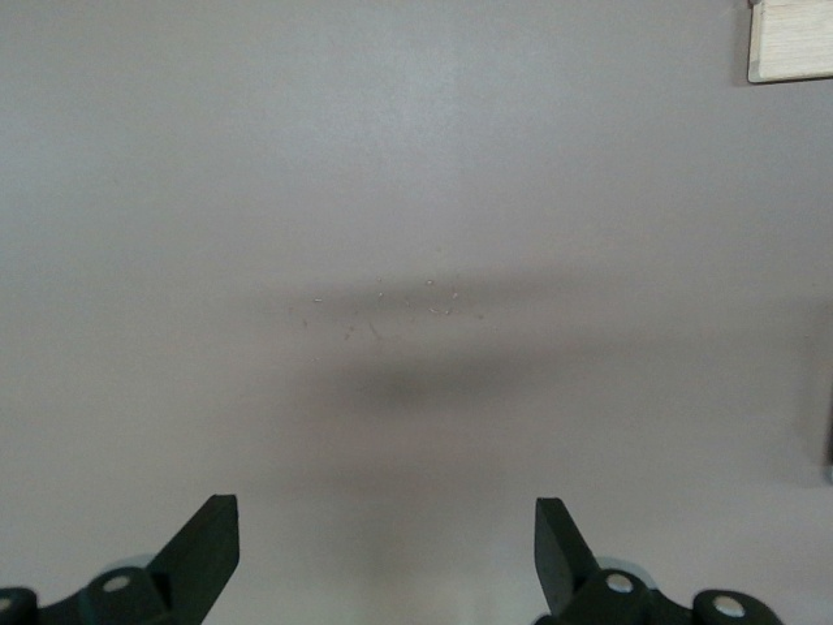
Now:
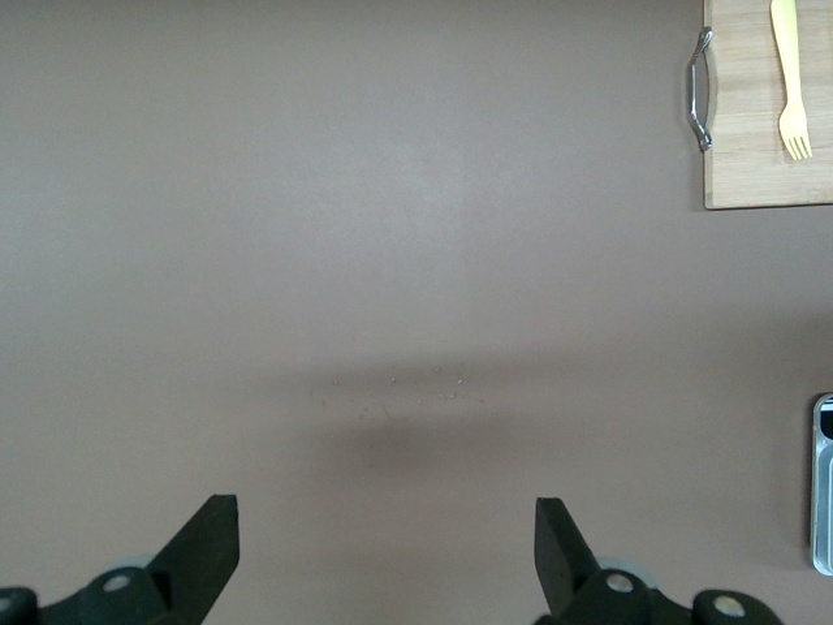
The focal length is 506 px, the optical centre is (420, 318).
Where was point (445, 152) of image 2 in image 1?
[434, 19]
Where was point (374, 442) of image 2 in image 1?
[363, 363]
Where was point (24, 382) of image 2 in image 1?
out of view
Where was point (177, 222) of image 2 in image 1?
[122, 117]
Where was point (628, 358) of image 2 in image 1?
[646, 265]
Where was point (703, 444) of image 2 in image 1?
[725, 359]
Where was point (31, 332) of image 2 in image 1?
out of view
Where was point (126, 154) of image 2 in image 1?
[48, 31]
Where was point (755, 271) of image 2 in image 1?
[802, 159]
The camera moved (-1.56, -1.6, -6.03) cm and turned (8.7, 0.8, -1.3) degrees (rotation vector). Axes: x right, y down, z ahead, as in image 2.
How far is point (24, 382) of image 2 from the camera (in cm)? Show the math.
Match in image 1: out of view, so can't triangulate
Depth ~ 55.1 cm
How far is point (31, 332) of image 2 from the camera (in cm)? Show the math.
Match in image 1: out of view, so can't triangulate
Depth ~ 54.4 cm
